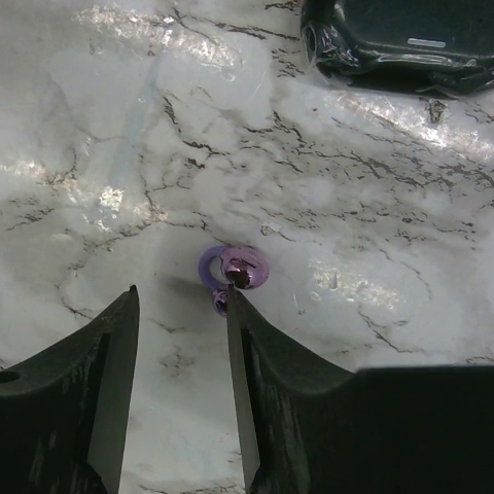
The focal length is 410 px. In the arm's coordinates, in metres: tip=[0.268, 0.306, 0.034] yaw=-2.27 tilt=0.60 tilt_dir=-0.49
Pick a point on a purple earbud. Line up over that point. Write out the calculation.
Purple earbud: at (244, 268)
Spot straight below the gripper: (190, 283)
Offset right in the picture ≈ 0.022 m
Offset up in the picture ≈ 0.009 m
Picture right, in the arm's axes = (cos(yaw), sin(yaw)) = (cos(-2.27), sin(-2.27)) = (-0.644, -0.765)
Picture up, in the arm's axes = (-sin(yaw), cos(yaw)) = (0.765, -0.644)
Move = offset right × picture right + offset up × picture up = 0.022 × (-0.644, -0.765) + 0.009 × (0.765, -0.644) = (-0.007, -0.023) m
New position = tip + move = (0.268, 0.306) + (-0.007, -0.023) = (0.261, 0.283) m
Length of the move = √((-0.007)² + (-0.023)²) = 0.024 m
Lined up already (within 0.02 m)? 0.024 ≥ 0.02, so no
